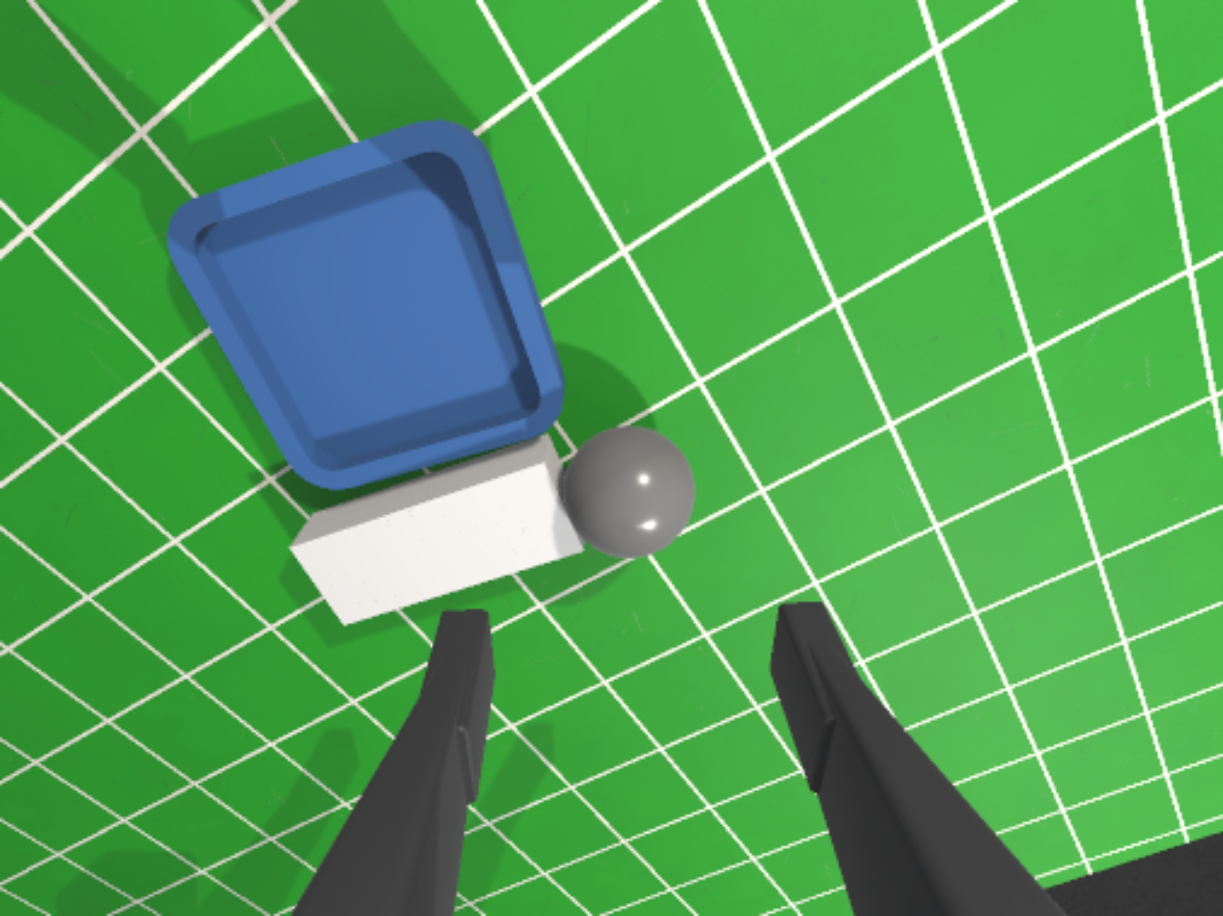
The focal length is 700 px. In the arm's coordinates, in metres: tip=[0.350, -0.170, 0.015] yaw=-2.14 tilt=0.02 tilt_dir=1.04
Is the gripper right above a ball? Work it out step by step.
Ball: pixel (629, 491)
Spot straight below the gripper: (623, 503)
Offset right in the image ≈ 0.002 m
Offset up in the image ≈ 0.002 m
Image right, in the arm's axes = (cos(yaw), sin(yaw)) = (cos(-2.14), sin(-2.14)) = (-0.539, -0.842)
Image up, in the arm's axes = (-sin(yaw), cos(yaw)) = (0.842, -0.539)
Move = offset right · image right + offset up · image up = 0.002 · (-0.539, -0.842) + 0.002 · (0.842, -0.539) = (0.001, -0.003) m
Target = tip + move = (0.350, -0.170) + (0.001, -0.003) = (0.351, -0.173) m
Distance to move = √(0.001² + (-0.003)²) = 0.003 m
Lined up (within 0.02 m)? 0.003 < 0.02, so yes
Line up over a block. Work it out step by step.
Block: pixel (441, 532)
Spot straight below the gripper: (623, 503)
Offset right in the image ≈ -0.060 m
Offset up in the image ≈ -0.022 m
Image right, in the arm's axes = (cos(yaw), sin(yaw)) = (cos(-2.14), sin(-2.14)) = (-0.539, -0.842)
Image up, in the arm's axes = (-sin(yaw), cos(yaw)) = (0.842, -0.539)
Move = offset right · image right + offset up · image up = -0.060 · (-0.539, -0.842) + (-0.022) · (0.842, -0.539) = (0.014, 0.062) m
Target = tip + move = (0.350, -0.170) + (0.014, 0.062) = (0.364, -0.108) m
Distance to move = √(0.014² + 0.062²) = 0.064 m
Lined up to begin with (within 0.02 m)? 0.064 ≥ 0.02, so no
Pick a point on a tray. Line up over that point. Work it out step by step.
Tray: pixel (375, 305)
Spot straight below the gripper: (623, 503)
Offset right in the image ≈ -0.075 m
Offset up in the image ≈ 0.048 m
Image right, in the arm's axes = (cos(yaw), sin(yaw)) = (cos(-2.14), sin(-2.14)) = (-0.539, -0.842)
Image up, in the arm's axes = (-sin(yaw), cos(yaw)) = (0.842, -0.539)
Move = offset right · image right + offset up · image up = -0.075 · (-0.539, -0.842) + 0.048 · (0.842, -0.539) = (0.081, 0.037) m
Target = tip + move = (0.350, -0.170) + (0.081, 0.037) = (0.431, -0.133) m
Distance to move = √(0.081² + 0.037²) = 0.089 m
Lined up to begin with (within 0.02 m)? 0.089 ≥ 0.02, so no
